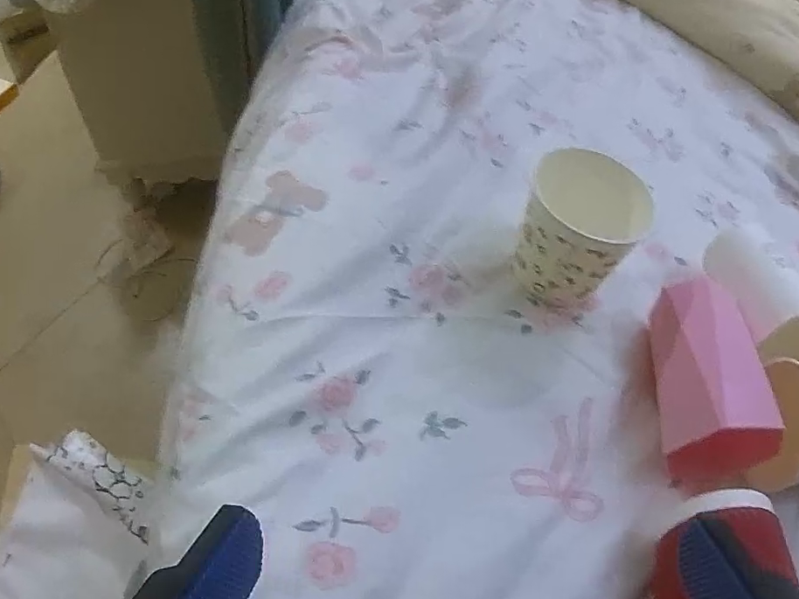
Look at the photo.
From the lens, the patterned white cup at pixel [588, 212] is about 25.9 centimeters away.
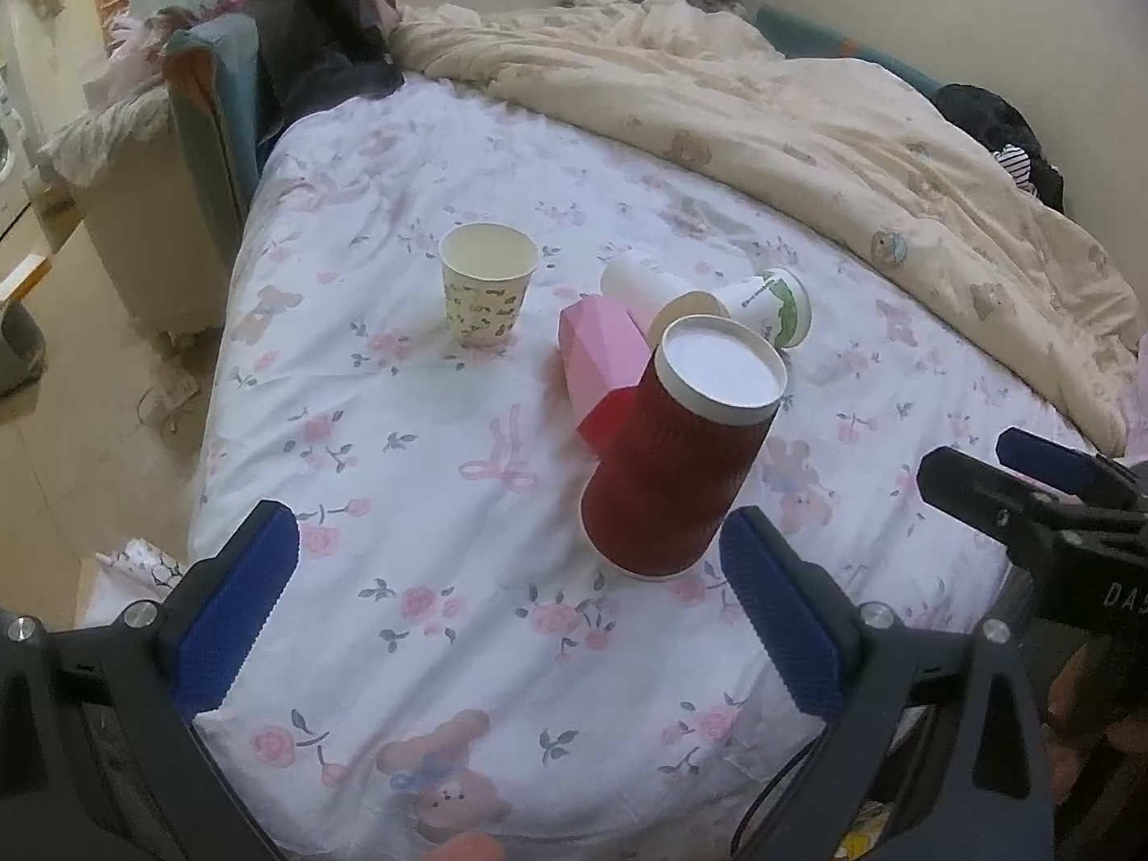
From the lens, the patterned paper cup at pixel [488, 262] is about 33.8 centimeters away.
